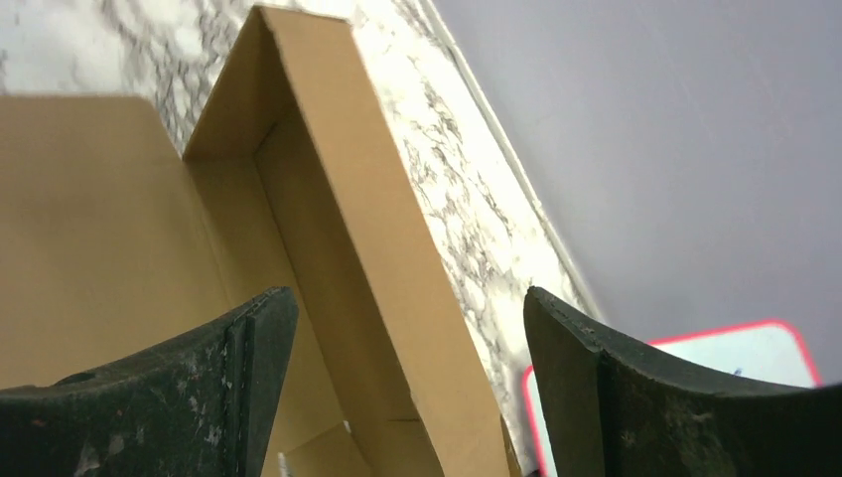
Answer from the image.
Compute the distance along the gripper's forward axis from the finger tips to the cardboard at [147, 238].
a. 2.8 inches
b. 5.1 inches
b

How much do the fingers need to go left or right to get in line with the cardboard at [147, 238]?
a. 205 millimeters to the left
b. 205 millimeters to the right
a

